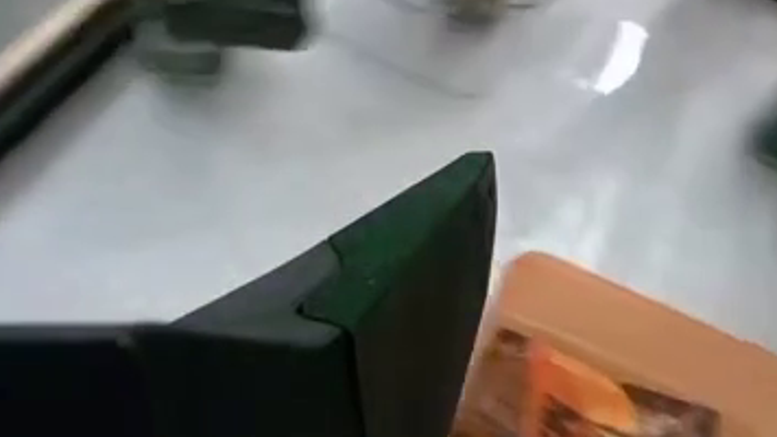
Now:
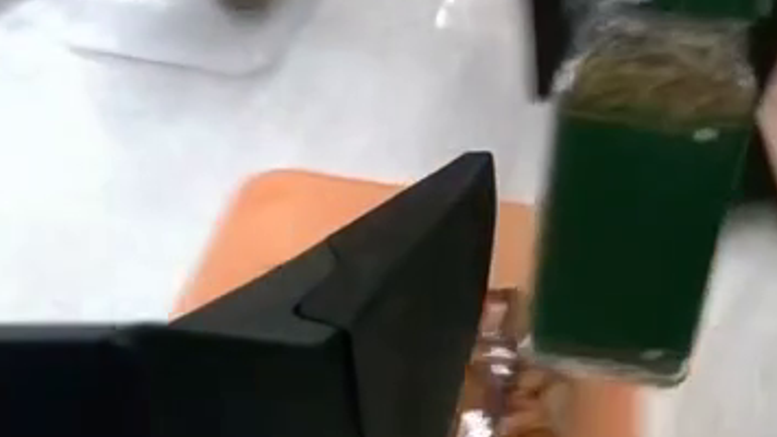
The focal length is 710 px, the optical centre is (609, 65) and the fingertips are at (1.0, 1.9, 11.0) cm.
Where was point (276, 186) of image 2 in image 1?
[534, 267]
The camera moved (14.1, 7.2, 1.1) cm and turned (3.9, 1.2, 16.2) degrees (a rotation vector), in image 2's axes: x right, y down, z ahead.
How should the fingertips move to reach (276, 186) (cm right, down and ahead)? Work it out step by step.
In image 1: (534, 267)
Lens distortion: small
Corrected for the turn = (534, 267) rotated by (-3.9, -1.2, -16.2) degrees = (585, 336)
Shift in x = 585 - 276 = 309 px
Pixels from centre = 585 - 609 = -24 px
Depth = (focal length × move right - pixels from centre × move ahead) / shift = (710 × 14.1 - (-24) × 1.1) / 309 = (10011 - (-26.4)) / 309 = 10037.4 / 309 = 32.5 cm
Right of the camera = (x - centre x) × depth / focal length = (276 - 609) × 32.5 / 710 = -15.2 cm
Down from the camera = (y - centre y) × depth / focal length = (186 - 65) × 32.5 / 710 = 5.5 cm
Offset = (right, down, depth) - fingertips = (-15.2, 5.5, 32.5) - (1.0, 1.9, 11.0) = (-16.2, 3.6, 21.5) cm
Would the fingertips close on that exact spot? no
